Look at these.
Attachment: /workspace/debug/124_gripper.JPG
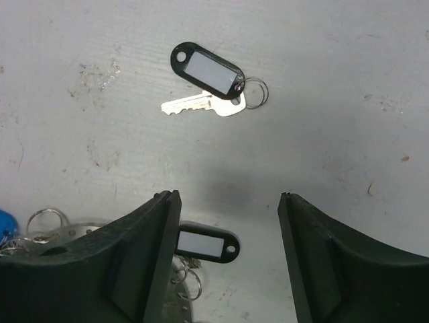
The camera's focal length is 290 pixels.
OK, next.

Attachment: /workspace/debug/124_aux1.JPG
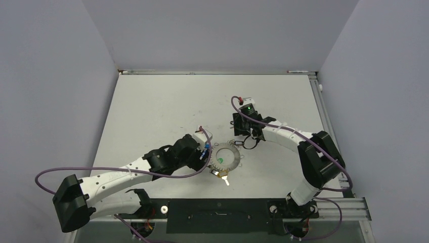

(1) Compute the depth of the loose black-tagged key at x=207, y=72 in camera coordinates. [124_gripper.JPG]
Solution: 7.0 in
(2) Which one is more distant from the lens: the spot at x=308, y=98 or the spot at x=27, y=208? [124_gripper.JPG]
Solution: the spot at x=27, y=208
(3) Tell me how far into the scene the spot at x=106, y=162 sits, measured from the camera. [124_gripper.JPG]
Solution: 7.8 in
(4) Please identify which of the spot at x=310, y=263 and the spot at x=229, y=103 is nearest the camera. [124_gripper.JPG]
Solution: the spot at x=310, y=263
